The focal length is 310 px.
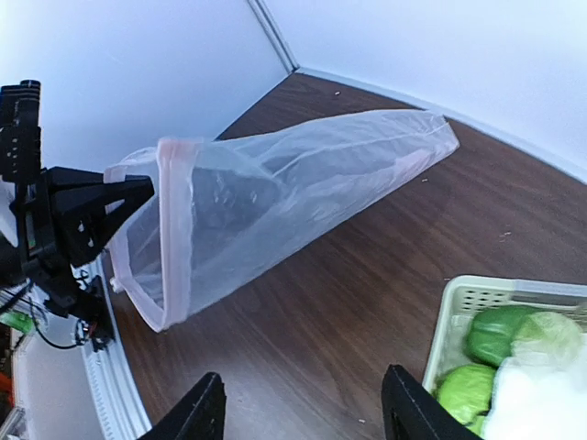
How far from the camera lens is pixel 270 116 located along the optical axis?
0.678 m

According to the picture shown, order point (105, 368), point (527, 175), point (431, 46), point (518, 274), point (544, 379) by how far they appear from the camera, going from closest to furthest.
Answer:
point (544, 379), point (518, 274), point (527, 175), point (431, 46), point (105, 368)

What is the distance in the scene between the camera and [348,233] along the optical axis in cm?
43.2

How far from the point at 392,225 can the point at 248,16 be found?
2.101 ft

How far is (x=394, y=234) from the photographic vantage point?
1.315ft

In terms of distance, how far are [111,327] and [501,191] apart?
721mm

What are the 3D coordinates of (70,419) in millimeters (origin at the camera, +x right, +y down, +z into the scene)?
(-477, 422, 432)

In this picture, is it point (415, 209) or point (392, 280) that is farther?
point (415, 209)

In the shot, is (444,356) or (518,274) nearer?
(444,356)

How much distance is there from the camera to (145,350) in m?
0.459

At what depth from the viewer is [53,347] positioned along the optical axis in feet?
1.882

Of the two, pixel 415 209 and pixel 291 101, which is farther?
pixel 291 101

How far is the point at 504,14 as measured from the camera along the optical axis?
270 millimetres

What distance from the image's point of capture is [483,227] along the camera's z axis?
0.350 metres

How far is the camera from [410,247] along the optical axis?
0.381 m

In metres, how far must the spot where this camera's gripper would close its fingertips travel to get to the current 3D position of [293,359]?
0.297

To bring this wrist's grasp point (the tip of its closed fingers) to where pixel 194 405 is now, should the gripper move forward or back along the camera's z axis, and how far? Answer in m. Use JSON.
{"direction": "back", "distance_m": 0.024}

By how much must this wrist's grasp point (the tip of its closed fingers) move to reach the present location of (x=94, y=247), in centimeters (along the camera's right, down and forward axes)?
(-15.3, -3.3, 10.4)

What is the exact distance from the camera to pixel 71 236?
16.8 centimetres

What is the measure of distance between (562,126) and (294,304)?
455 millimetres

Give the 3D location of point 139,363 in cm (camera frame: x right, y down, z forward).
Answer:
(-27.2, 25.0, 44.8)

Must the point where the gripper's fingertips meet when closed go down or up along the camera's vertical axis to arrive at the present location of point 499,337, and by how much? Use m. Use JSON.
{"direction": "down", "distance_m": 0.054}

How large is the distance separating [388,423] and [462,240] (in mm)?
329

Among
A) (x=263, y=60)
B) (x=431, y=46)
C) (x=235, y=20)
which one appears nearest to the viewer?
(x=431, y=46)

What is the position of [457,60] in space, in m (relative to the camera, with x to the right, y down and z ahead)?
(0.245, -0.242, 0.394)

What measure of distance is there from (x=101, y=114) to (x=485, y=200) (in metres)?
0.754

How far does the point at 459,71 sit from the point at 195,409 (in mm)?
523
